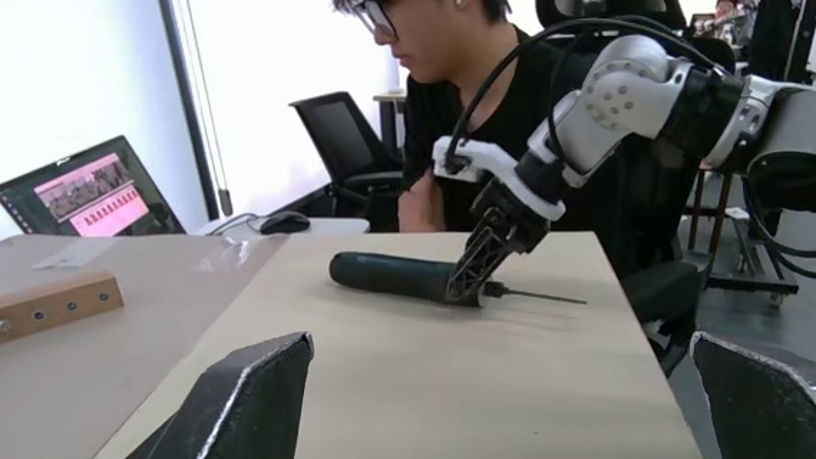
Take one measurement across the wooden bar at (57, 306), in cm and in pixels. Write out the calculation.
Real size ≈ 4.0 cm
Edge pixels: (50, 282), (62, 324)
Apparent size = √((62 - 50)² + (324 - 282)²) = 44 px
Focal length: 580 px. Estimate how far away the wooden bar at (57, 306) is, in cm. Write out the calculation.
Depth = focal length × real size / apparent size = 580 × 4.0 / 44 = 52.7 cm
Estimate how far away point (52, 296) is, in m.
0.514
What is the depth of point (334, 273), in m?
0.592
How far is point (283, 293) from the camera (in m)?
0.591
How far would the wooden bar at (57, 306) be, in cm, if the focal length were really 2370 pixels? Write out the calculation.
Depth = focal length × real size / apparent size = 2370 × 4.0 / 44 = 215.5 cm
